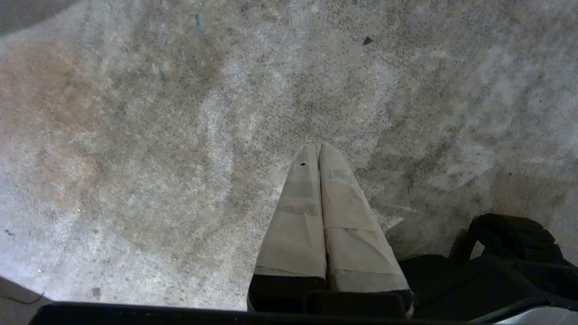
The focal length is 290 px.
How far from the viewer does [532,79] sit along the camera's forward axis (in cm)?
43.0

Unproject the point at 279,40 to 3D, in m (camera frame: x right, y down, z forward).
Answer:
(-0.014, -0.185, 0.428)

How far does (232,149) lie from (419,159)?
0.303 meters

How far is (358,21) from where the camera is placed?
1.368ft

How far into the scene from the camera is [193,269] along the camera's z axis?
542 millimetres

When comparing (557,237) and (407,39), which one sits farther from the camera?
(557,237)

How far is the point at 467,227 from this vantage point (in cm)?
50.2

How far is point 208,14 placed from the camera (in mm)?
421

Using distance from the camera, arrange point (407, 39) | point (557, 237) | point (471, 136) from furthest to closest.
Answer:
1. point (557, 237)
2. point (471, 136)
3. point (407, 39)

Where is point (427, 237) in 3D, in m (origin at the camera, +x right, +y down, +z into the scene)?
(0.243, 0.124, 0.510)

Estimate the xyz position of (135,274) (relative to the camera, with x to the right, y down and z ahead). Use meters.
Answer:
(-0.289, 0.203, 0.549)

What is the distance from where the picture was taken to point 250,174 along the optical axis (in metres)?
0.487

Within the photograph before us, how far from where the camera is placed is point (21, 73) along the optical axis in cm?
45.4

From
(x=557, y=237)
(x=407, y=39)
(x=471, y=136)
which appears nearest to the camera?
(x=407, y=39)

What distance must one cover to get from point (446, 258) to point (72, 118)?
26.20 inches

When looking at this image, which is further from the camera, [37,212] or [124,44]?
[37,212]

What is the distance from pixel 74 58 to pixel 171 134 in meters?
0.181

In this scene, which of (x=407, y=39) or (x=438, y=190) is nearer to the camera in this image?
(x=407, y=39)

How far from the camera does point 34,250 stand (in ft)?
1.784

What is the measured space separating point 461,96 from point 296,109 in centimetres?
25.0

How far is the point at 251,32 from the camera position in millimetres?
426

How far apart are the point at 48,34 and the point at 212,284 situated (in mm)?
485

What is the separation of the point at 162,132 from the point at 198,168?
81 millimetres
